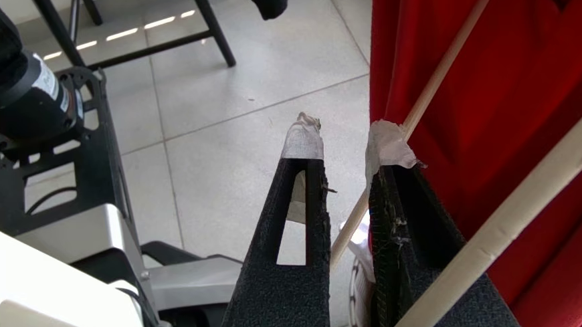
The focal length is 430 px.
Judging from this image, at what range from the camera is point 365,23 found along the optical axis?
132.0 centimetres

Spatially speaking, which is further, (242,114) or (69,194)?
(242,114)

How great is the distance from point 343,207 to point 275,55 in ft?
1.808

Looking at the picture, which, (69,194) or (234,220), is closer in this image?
(69,194)

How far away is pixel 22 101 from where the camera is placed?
0.461m

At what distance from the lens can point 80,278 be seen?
336 mm

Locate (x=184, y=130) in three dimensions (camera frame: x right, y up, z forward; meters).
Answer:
(-0.300, 0.093, 1.229)

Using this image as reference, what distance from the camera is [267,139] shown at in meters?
1.159

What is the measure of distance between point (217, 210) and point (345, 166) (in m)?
0.332

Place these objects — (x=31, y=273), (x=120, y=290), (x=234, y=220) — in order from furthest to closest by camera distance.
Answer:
(x=234, y=220) → (x=120, y=290) → (x=31, y=273)

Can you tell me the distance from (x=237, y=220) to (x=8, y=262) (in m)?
0.797

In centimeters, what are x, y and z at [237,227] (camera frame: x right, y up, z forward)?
(-12.8, -15.1, 104.3)

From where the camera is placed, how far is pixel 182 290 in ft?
2.220

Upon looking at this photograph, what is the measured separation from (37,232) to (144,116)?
2.863 feet

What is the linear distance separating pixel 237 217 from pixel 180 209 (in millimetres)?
153

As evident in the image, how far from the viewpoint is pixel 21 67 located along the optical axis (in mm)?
454

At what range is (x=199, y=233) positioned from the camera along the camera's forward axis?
3.460 ft

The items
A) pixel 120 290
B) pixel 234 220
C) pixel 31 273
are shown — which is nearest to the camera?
pixel 31 273

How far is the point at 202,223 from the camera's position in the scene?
106.6 cm

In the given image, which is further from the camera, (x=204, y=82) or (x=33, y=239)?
(x=204, y=82)

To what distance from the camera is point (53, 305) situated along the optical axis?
0.289 m

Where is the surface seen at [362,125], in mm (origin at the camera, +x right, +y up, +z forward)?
(189, 101, 1132)

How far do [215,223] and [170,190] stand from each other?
16.4cm
